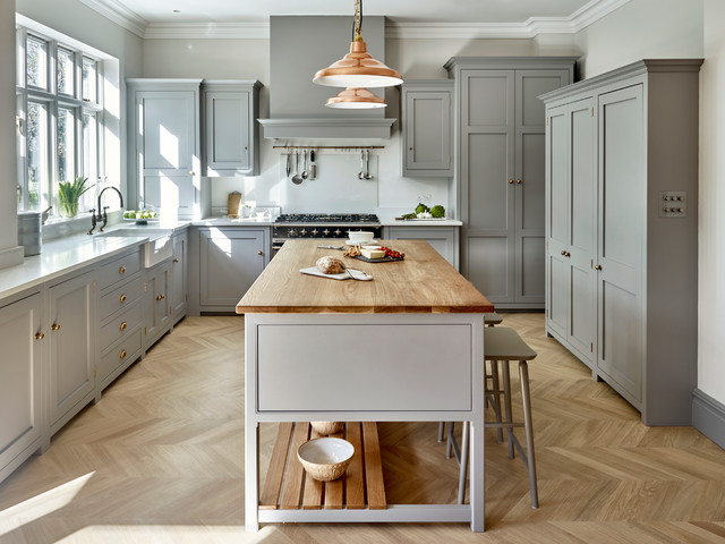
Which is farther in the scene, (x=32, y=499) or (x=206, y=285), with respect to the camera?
(x=206, y=285)

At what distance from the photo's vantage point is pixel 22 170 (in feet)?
14.1

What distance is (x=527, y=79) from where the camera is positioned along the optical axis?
19.5ft

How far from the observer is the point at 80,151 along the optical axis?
17.5 feet

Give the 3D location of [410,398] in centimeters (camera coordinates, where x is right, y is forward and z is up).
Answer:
(18, 227, -47)

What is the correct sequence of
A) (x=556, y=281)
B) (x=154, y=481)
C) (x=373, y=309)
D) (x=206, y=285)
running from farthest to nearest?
1. (x=206, y=285)
2. (x=556, y=281)
3. (x=154, y=481)
4. (x=373, y=309)

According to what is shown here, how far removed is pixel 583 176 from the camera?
4.20 metres

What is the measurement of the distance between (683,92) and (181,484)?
10.4 ft

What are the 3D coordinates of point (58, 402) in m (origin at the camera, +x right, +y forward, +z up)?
(-1.58, 3.15, -0.68)

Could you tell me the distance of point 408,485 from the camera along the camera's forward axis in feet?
8.70

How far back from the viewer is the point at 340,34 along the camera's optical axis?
5.91 metres

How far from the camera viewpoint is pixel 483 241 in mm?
6094

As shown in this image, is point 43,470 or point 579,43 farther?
point 579,43

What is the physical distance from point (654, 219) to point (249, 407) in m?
2.34

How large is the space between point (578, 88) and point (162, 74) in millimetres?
4264

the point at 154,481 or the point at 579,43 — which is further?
the point at 579,43

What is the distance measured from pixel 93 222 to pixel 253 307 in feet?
10.3

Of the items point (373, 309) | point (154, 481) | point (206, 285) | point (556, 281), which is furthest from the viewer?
point (206, 285)

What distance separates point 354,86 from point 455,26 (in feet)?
11.9

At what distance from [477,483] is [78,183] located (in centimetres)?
410

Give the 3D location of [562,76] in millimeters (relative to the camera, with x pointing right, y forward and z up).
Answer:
(1957, 5926, 1912)

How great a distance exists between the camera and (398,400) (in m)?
2.27

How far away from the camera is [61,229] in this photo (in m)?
4.67
